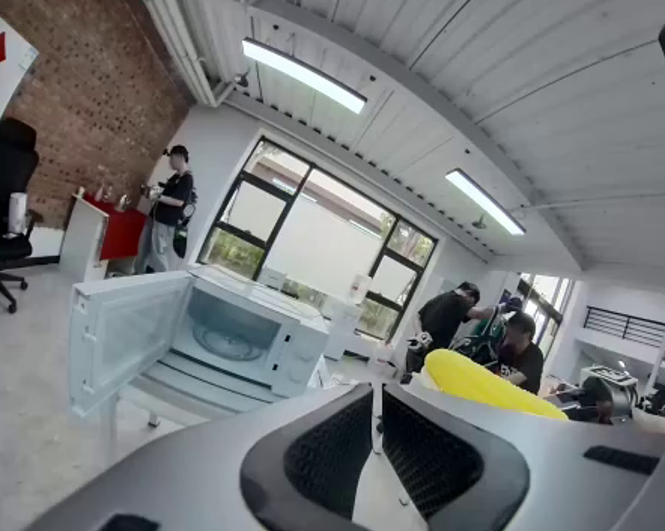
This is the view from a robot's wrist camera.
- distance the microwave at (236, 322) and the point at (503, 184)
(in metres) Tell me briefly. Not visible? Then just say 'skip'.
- About 2.80 m.
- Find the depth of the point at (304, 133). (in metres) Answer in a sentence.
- It's roughly 3.24 m from the lens.
